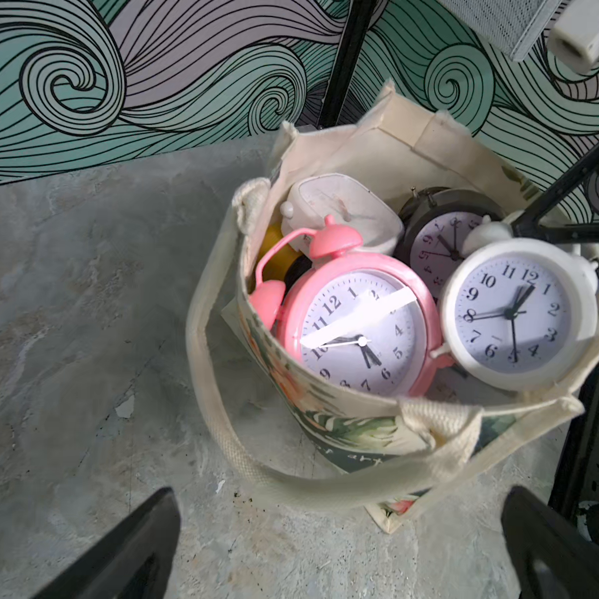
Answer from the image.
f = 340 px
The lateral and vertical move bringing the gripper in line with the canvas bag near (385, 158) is 4.2cm to the right and 6.1cm up.
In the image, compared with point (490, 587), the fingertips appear higher.
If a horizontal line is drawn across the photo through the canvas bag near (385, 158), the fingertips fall below it.
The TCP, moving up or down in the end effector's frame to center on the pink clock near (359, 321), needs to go 2.1cm down.
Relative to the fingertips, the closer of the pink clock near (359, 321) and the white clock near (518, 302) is the pink clock.
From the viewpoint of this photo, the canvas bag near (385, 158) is 31.4cm away.
